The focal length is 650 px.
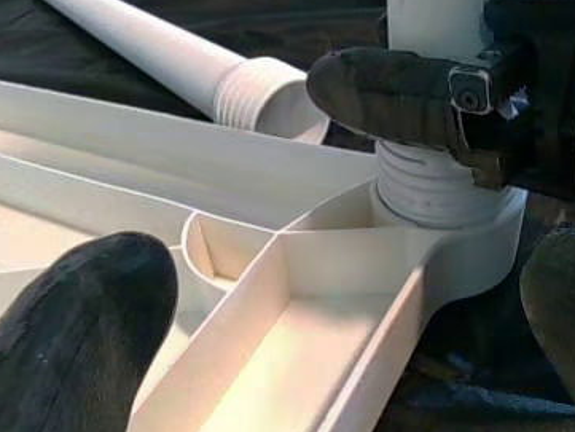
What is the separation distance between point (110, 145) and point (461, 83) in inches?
7.21

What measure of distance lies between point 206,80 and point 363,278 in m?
0.13

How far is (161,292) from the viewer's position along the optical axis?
9.4 cm

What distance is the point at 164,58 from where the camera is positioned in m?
0.33

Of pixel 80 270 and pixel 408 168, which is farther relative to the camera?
pixel 408 168

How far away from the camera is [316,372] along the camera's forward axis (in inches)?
7.49

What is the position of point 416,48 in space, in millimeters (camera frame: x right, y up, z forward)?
(35, 45, 175)

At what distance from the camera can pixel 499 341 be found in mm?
202

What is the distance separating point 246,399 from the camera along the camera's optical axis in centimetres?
18.8

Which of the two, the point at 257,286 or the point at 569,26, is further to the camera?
the point at 257,286

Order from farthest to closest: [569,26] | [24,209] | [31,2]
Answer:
[31,2]
[24,209]
[569,26]

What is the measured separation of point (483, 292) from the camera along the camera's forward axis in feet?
0.70

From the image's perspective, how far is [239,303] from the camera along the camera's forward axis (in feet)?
0.64

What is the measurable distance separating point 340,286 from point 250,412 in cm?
5.0

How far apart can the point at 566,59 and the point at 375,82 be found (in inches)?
1.95

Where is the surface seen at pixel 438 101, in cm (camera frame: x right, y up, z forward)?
(3.8, 2.8, 16.0)

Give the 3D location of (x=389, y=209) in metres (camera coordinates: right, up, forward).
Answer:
(0.033, 0.002, 0.210)

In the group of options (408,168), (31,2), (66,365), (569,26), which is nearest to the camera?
(66,365)

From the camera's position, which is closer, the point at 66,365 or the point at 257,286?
the point at 66,365

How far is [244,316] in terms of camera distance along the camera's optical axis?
0.644 ft

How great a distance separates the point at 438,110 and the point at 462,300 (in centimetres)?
8.2

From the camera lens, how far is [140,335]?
0.287 ft

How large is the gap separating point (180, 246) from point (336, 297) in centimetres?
5.4
